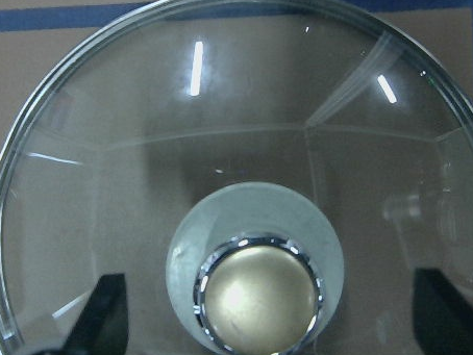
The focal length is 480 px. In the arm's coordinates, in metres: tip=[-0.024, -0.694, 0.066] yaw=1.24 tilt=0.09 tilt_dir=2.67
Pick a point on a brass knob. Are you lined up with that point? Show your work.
Brass knob: at (257, 302)
Where the gripper would land: (266, 284)
Gap right in the picture ≈ -0.002 m
Gap up in the picture ≈ -0.005 m
Picture right, in the arm's axes = (cos(yaw), sin(yaw)) = (cos(1.24), sin(1.24)) = (0.325, 0.946)
Picture up, in the arm's axes = (-sin(yaw), cos(yaw)) = (-0.946, 0.325)
Move = gap right × picture right + gap up × picture up = -0.002 × (0.325, 0.946) + (-0.005) × (-0.946, 0.325) = (0.004, -0.004) m
Target = tip + move = (-0.024, -0.694) + (0.004, -0.004) = (-0.020, -0.698) m
Distance to move = √(0.004² + (-0.004)²) = 0.006 m
Lined up (within 0.02 m)? 0.006 < 0.02, so yes
